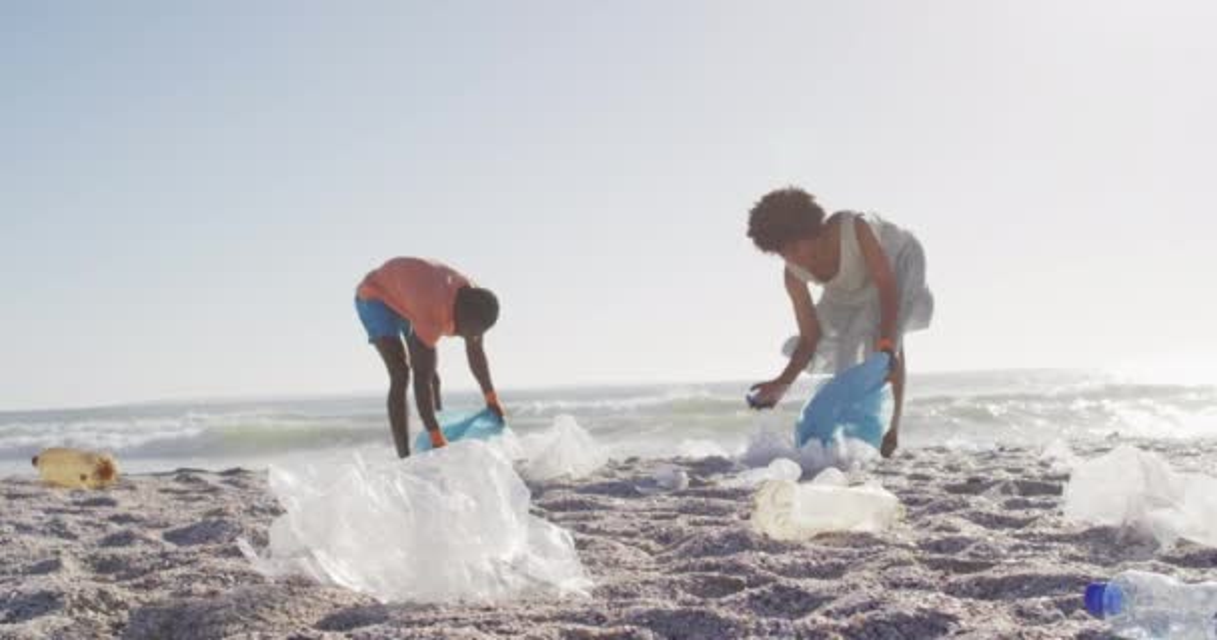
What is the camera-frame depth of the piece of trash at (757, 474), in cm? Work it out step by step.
Edges: (722, 483), (802, 470)
Real size across the view ≈ 28.1 cm
Size in pixels = √((802 − 722)² + (483 − 470)²) = 81 px
Focal length ≈ 930 px
Depth = focal length × real size / size in pixels = 930 × 28.1 / 81 = 322.6 cm
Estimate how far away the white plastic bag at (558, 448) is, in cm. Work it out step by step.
Edges: (522, 450), (607, 450)
Real size across the view ≈ 35.9 cm
Size in pixels = 607 − 522 = 85 px
Depth = focal length × real size / size in pixels = 930 × 35.9 / 85 = 392.8 cm
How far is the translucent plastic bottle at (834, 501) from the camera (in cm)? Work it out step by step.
Edges: (749, 520), (901, 506)
Real size across the view ≈ 37.8 cm
Size in pixels = √((901 − 749)² + (520 − 506)²) = 153 px
Depth = focal length × real size / size in pixels = 930 × 37.8 / 153 = 229.8 cm
